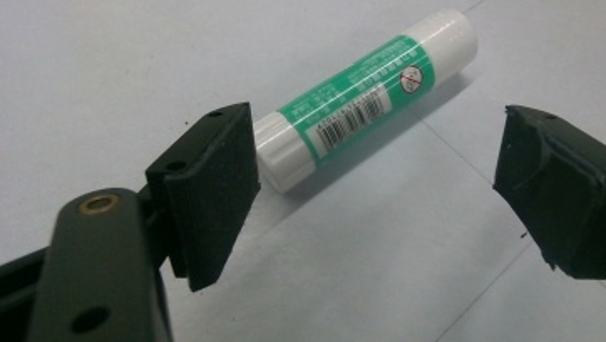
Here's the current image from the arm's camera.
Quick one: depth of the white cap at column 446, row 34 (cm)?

~14.0 cm

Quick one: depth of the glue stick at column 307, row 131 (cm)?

~11.9 cm

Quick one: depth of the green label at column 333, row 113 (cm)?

~12.2 cm

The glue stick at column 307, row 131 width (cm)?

~2.2 cm

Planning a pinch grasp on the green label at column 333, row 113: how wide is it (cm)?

~2.2 cm

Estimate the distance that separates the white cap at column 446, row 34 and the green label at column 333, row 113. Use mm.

~56 mm

